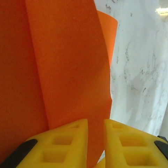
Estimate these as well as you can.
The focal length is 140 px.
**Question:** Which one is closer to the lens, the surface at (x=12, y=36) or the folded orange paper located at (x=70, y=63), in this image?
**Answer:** the surface at (x=12, y=36)

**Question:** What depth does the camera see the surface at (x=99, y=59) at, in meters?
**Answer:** ~0.09 meters

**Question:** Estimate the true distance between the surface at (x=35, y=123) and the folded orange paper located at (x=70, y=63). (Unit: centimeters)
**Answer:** ~3 centimeters

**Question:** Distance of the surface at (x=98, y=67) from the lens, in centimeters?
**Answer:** ~9 centimeters

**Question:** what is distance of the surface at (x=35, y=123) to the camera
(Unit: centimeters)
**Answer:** ~7 centimeters

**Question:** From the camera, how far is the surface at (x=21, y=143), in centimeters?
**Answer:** ~6 centimeters

